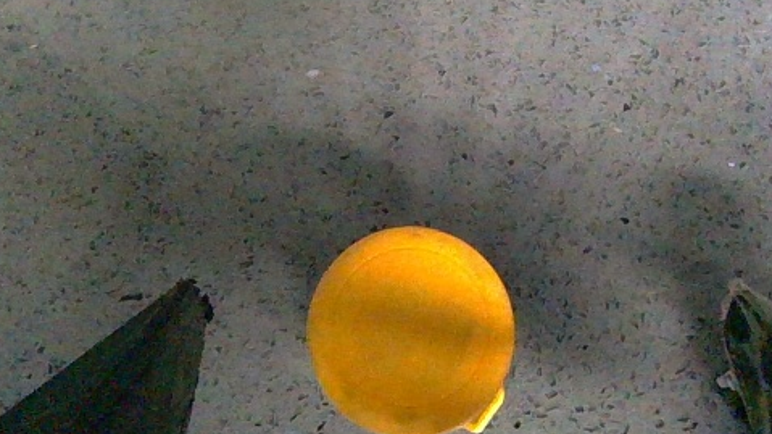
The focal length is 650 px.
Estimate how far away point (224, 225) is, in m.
0.203
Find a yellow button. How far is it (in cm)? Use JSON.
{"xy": [410, 331], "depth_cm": 10.9}
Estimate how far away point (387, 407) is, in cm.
10.7
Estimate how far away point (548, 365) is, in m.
0.183
